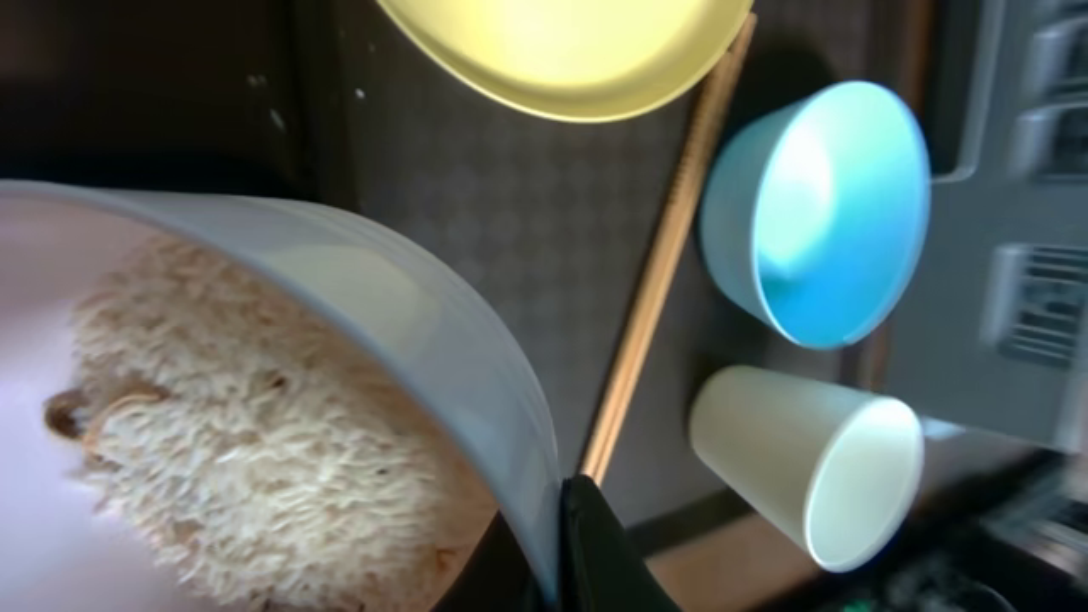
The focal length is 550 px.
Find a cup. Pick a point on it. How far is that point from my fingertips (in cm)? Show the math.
Where the fingertips would meet: pixel (543, 502), depth ≈ 9.5 cm
Cup: pixel (810, 442), depth ≈ 22.3 cm
Forward = object depth - fingertip depth = 22.3 - 9.5 = 12.8 cm
Right of the fingertips ≈ 10.7 cm
Down from the fingertips ≈ 2.1 cm
Distance = sqrt(forward^2 + right^2 + down^2) = sqrt(12.8^2 + 10.7^2 + 2.1^2) = 16.8 cm
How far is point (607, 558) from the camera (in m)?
0.064
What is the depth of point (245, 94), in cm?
17.3
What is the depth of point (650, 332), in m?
0.265
